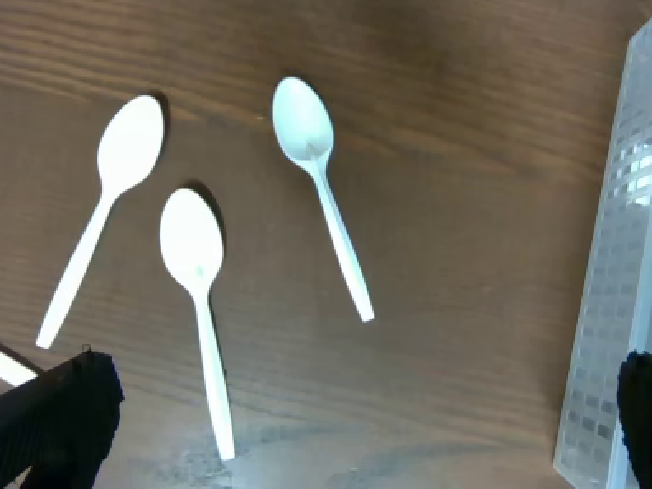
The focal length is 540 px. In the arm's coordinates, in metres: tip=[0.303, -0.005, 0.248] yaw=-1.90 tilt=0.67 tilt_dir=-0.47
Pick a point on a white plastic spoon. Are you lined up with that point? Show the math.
White plastic spoon: at (298, 111)
Going straight down, the gripper lands at: (314, 328)
Gap right in the picture ~ -0.015 m
Gap up in the picture ~ 0.143 m
Picture right, in the arm's axes = (cos(yaw), sin(yaw)) = (cos(-1.90), sin(-1.90)) = (-0.323, -0.946)
Picture up, in the arm's axes = (-sin(yaw), cos(yaw)) = (0.946, -0.323)
Move = gap right * picture right + gap up * picture up = -0.015 * (-0.323, -0.946) + 0.143 * (0.946, -0.323) = (0.140, -0.032) m
Goal = tip + move = (0.303, -0.005) + (0.140, -0.032) = (0.443, -0.037) m
Distance to move = sqrt(0.140**2 + (-0.032)**2) = 0.144 m
Lined up (within 0.02 m)? 0.144 >= 0.02, so no
